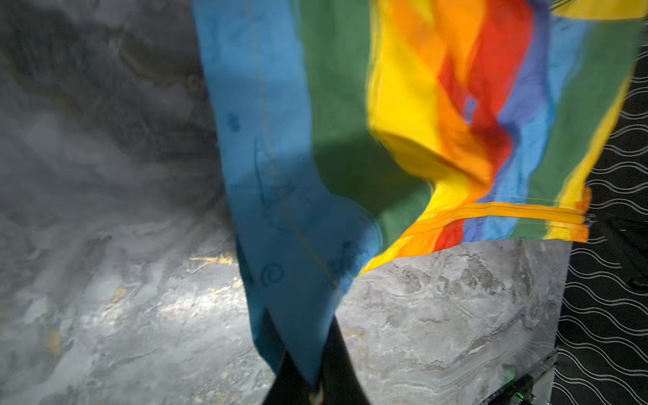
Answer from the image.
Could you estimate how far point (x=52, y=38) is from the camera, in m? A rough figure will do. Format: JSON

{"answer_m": 0.10}

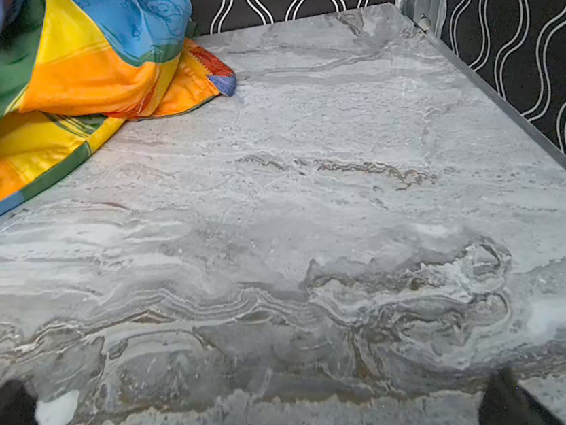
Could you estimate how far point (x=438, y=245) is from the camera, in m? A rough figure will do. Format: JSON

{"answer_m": 0.25}

